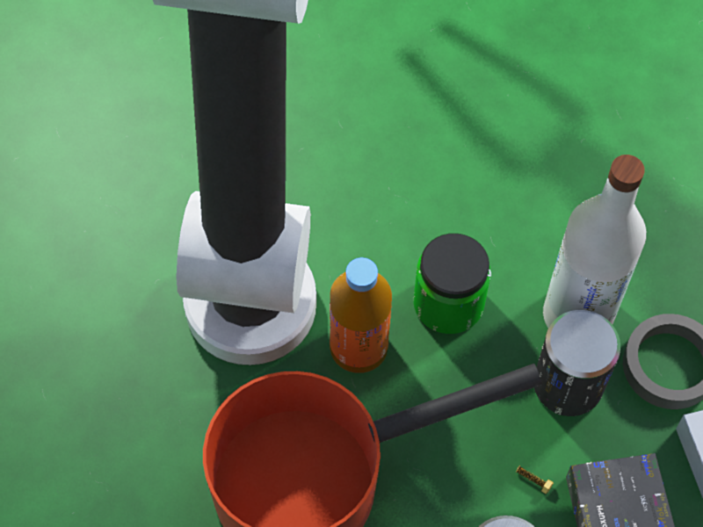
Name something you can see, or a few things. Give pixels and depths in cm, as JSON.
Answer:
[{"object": "pot", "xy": [315, 447], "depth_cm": 151.5}]

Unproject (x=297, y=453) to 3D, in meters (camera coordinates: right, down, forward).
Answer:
(-0.055, 0.195, 1.512)

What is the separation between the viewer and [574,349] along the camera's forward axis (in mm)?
1454

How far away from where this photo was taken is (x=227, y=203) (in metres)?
1.363

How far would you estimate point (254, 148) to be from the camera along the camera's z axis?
1304mm

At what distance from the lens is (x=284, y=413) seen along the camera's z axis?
1532mm

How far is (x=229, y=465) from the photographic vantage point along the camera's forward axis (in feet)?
4.937

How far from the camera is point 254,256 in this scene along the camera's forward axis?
4.674ft

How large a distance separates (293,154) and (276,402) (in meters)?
0.319

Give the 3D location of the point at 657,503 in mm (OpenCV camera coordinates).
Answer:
(302, 237, 1458)

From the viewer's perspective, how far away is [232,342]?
5.035 ft

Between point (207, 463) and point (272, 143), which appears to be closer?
point (272, 143)

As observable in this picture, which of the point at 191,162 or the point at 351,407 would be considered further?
the point at 191,162

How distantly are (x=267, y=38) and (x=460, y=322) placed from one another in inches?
18.19

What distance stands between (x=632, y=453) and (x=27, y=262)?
680mm

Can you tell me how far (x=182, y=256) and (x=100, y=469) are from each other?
0.809ft

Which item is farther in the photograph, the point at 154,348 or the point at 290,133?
the point at 290,133

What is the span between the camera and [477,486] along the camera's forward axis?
4.929 feet
